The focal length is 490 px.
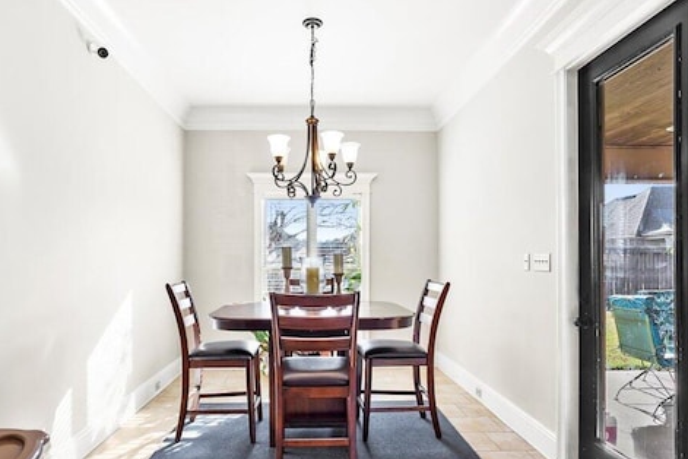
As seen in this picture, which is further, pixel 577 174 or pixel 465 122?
pixel 465 122

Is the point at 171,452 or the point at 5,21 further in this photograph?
the point at 171,452

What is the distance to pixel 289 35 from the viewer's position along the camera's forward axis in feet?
11.6

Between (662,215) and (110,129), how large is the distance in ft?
10.4

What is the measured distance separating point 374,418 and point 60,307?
2.24 m

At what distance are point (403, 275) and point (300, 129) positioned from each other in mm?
1926

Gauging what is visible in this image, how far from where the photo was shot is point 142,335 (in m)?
3.79

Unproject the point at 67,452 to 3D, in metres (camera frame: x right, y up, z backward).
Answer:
(-1.52, -1.23, -2.54)

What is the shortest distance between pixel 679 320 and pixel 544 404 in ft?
3.77

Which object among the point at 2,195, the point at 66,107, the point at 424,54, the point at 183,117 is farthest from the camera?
the point at 183,117

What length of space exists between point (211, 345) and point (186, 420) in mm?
677

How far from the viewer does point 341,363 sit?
2.67 m

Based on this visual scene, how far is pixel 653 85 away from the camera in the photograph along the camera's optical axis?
7.26 ft

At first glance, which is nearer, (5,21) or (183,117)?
(5,21)

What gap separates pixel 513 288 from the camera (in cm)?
338

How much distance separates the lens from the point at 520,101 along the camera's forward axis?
3.35 m

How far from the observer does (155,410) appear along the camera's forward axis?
11.9ft

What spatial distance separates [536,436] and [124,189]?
320 centimetres

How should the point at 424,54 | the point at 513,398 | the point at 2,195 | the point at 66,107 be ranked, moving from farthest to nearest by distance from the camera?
1. the point at 424,54
2. the point at 513,398
3. the point at 66,107
4. the point at 2,195

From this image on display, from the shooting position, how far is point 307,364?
2.65 m

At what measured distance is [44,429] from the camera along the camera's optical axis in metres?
2.30

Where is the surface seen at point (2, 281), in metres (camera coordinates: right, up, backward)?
(-1.47, -0.22, -2.01)

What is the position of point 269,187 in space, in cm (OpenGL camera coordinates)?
(-81, 44, -528)
